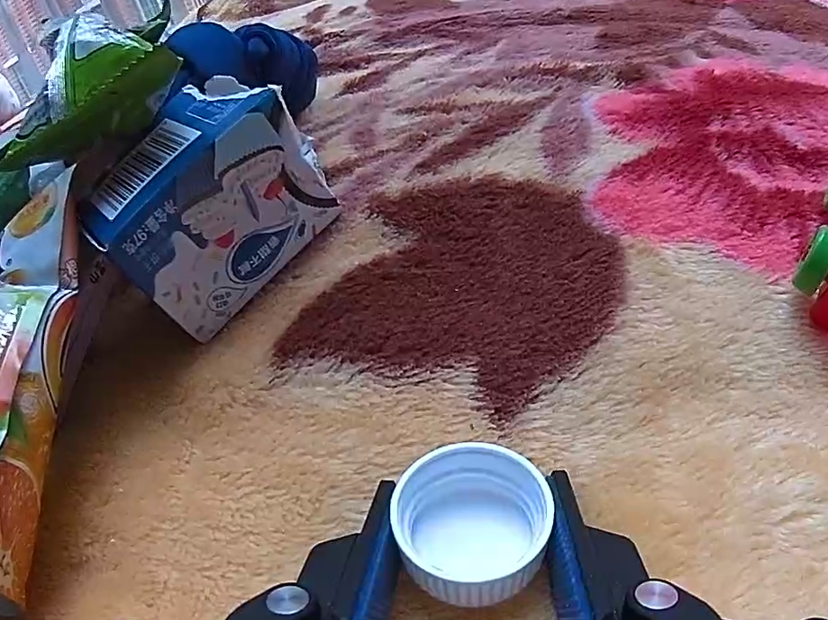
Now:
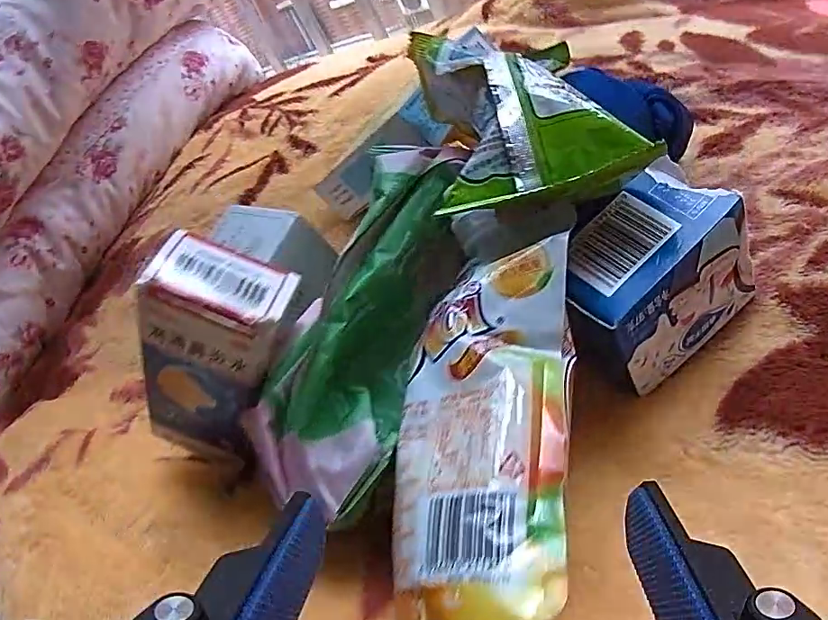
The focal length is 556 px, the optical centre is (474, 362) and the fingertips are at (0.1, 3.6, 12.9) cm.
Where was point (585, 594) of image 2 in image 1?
[105, 566]
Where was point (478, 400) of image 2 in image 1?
out of view
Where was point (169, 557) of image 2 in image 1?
out of view
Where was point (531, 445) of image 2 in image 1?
out of view
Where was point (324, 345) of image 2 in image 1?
out of view
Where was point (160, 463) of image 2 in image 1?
out of view
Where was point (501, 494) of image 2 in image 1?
out of view
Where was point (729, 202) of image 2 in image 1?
[257, 98]
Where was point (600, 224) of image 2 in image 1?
[134, 155]
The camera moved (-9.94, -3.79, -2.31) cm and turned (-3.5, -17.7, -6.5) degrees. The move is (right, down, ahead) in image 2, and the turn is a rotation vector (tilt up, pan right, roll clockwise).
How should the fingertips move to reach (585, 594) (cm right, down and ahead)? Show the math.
Match in image 1: (105, 566)
Lens distortion: too large to triangulate
Depth by eye ≈ 16.8 cm
Right of the camera ≈ 3.6 cm
Down from the camera ≈ 7.6 cm
From the fingertips = (right, down, depth) - fingertips = (3.6, 7.6, 16.8) - (0.1, 3.6, 12.9) = (3.5, 4.0, 3.9) cm
Would closing now pinch that exact spot? no
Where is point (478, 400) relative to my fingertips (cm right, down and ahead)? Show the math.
Match in image 1: out of view, so can't triangulate
Depth by eye ≈ 16.3 cm
Right of the camera = (x - centre x) · depth / focal length = (478 - 474) · 16.3 / 556 = 0.1 cm
Down from the camera = (y - centre y) · depth / focal length = (400 - 362) · 16.3 / 556 = 1.1 cm
From the fingertips = (right, down, depth) - fingertips = (0.1, 1.1, 16.3) - (0.1, 3.6, 12.9) = (0.0, -2.5, 3.4) cm
Would closing now pinch that exact spot? no
